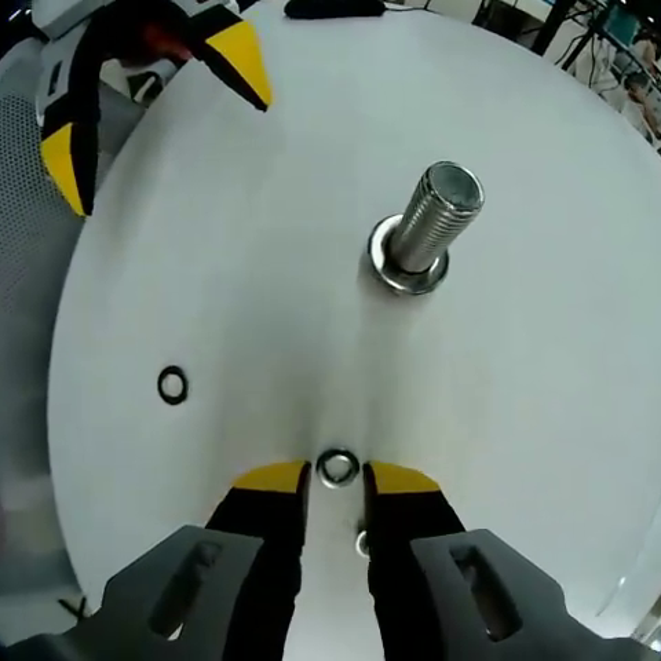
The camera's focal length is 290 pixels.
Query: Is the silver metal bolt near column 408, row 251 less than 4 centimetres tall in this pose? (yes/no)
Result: No.
